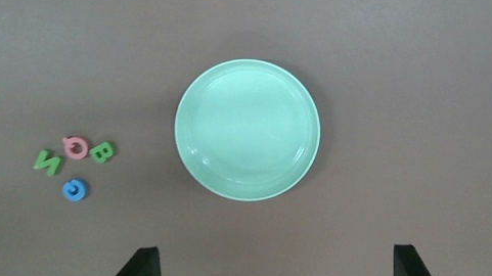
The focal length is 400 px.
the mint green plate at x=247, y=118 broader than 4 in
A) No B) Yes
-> B
